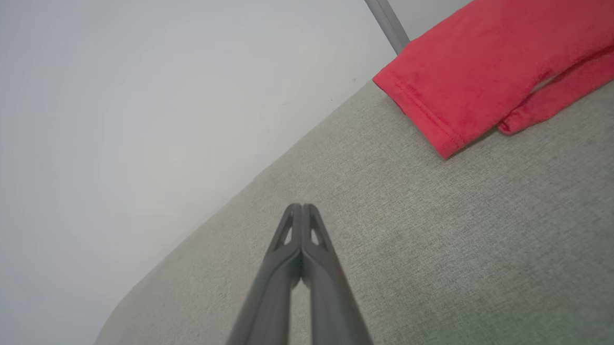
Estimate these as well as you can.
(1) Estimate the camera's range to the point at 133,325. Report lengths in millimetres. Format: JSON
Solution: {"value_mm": 428}
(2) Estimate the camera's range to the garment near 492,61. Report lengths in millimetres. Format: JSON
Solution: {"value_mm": 198}
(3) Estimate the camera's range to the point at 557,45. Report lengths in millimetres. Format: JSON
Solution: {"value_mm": 169}
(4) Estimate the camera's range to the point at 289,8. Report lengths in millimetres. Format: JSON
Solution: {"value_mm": 502}
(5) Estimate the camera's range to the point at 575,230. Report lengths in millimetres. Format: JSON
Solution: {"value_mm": 129}
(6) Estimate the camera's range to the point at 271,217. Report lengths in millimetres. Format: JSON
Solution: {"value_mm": 314}
